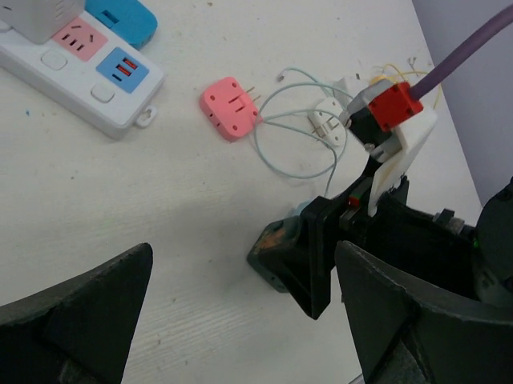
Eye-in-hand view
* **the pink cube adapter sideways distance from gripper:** left by 2.8 cm
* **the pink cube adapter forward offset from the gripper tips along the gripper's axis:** 22.3 cm
